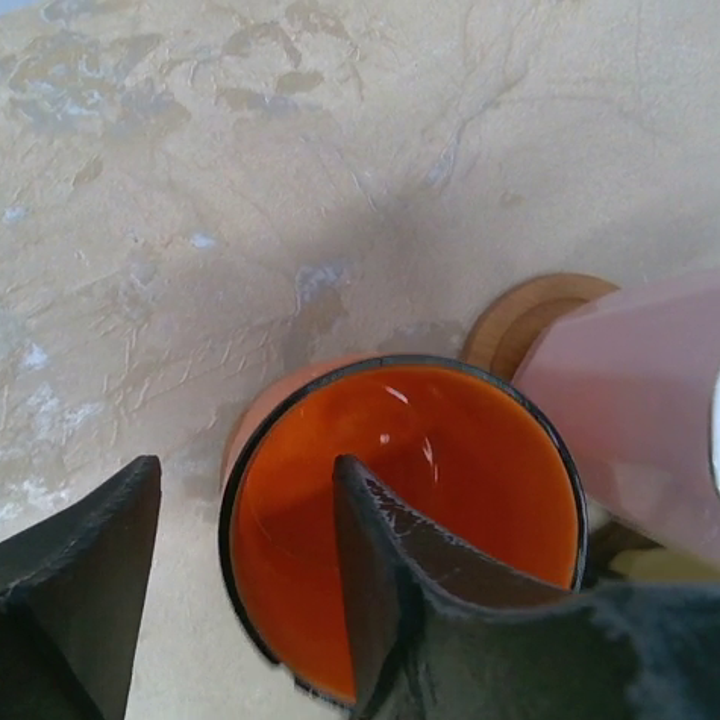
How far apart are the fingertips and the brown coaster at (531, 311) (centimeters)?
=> Approximately 14 cm.
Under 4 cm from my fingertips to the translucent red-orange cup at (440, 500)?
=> No
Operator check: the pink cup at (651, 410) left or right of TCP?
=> Right!
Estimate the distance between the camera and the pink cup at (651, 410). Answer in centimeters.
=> It's roughly 14 cm from the lens.
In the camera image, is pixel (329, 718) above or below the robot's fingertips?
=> In the camera image, pixel (329, 718) is below the robot's fingertips.
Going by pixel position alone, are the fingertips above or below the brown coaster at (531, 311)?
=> The fingertips appear below the brown coaster at (531, 311) in the picture.
